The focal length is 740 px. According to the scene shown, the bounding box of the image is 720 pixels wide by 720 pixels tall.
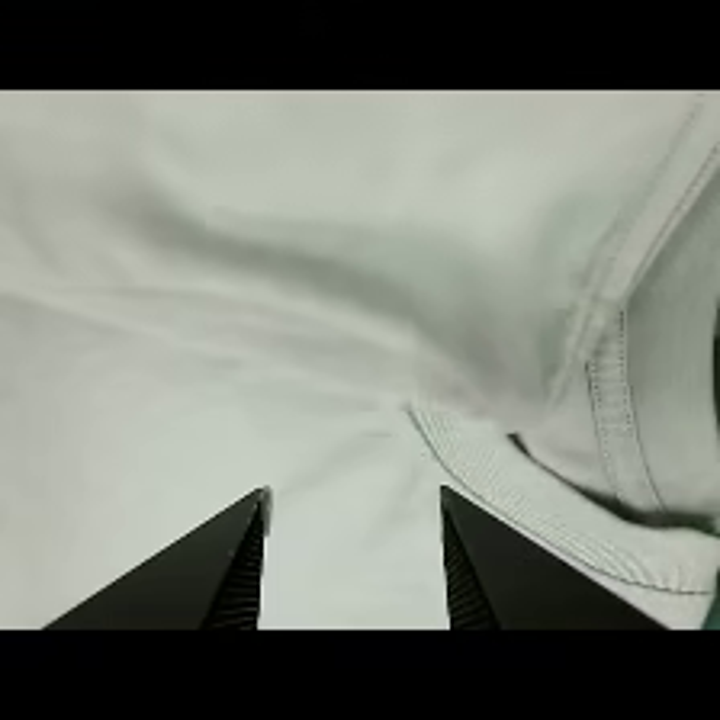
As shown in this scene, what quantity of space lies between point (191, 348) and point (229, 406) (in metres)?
0.02

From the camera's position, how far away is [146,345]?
20.9 centimetres

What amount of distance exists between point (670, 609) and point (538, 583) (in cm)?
9.8

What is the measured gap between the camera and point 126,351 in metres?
0.21

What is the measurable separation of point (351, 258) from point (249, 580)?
3.25 inches

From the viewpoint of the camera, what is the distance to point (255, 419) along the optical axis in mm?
209

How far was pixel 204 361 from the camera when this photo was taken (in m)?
0.21

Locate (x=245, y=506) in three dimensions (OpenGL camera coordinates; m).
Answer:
(-0.014, -0.022, -0.155)

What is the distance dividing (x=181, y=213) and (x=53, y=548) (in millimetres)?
131

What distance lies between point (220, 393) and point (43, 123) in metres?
0.08

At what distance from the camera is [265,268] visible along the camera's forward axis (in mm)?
190

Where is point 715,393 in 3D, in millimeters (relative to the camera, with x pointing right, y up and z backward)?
(93, 1, -171)

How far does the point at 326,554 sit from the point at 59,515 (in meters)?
0.09

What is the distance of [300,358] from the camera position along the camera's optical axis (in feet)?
0.65

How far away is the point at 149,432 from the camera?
0.726 ft

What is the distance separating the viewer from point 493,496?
200 millimetres

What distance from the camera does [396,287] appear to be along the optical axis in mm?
182

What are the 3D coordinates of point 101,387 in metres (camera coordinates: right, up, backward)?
(-0.063, 0.004, -0.220)
